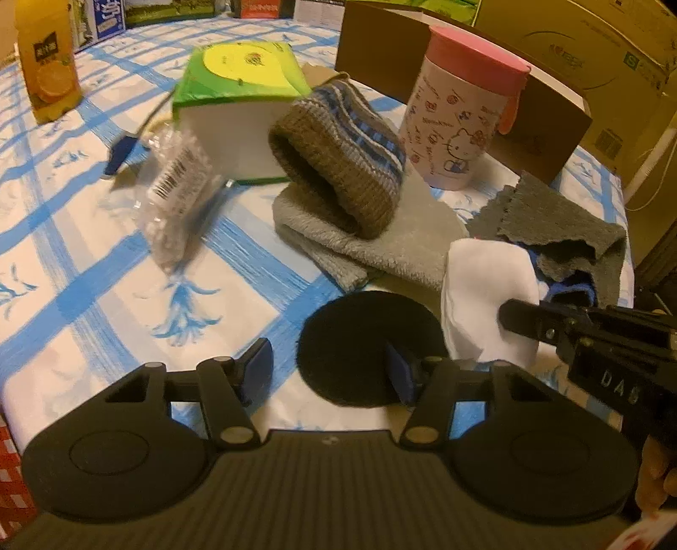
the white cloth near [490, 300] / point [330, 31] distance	0.686 m.
